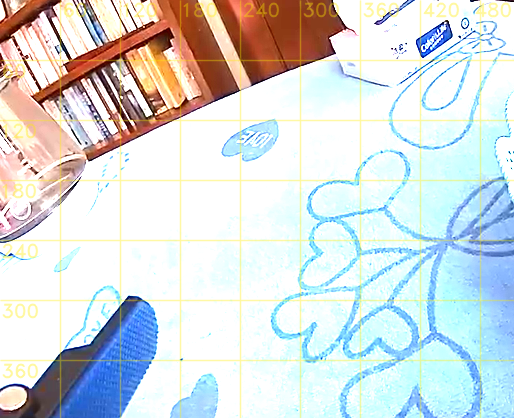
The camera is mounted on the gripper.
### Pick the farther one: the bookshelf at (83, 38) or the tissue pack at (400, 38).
The bookshelf is farther.

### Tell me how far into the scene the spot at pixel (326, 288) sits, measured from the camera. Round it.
Depth: 26 centimeters.

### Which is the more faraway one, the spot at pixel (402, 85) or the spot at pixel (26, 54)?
the spot at pixel (26, 54)

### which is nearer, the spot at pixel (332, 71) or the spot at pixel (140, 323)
It's the spot at pixel (140, 323).

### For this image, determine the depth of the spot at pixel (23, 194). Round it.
Maybe 46 centimeters.

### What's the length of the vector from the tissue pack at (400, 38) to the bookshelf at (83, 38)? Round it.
approx 120 centimeters

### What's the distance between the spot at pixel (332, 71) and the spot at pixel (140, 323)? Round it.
That's roughly 44 centimeters.

